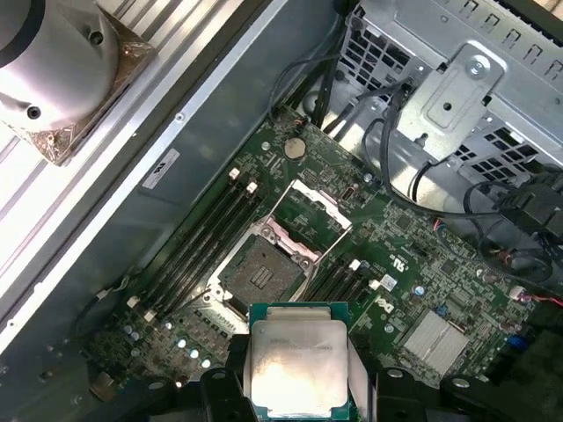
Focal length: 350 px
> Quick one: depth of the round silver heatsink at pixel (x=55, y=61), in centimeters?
I'd estimate 29 cm.
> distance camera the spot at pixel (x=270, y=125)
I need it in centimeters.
33 cm or so.
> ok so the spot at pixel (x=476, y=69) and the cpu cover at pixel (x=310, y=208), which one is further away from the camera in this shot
The cpu cover at pixel (x=310, y=208), it's more distant.
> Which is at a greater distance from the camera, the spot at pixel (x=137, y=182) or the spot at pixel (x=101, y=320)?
I'd go with the spot at pixel (x=101, y=320).
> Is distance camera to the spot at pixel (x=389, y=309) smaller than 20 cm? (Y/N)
N
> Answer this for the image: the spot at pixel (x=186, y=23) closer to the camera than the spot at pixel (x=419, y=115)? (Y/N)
N
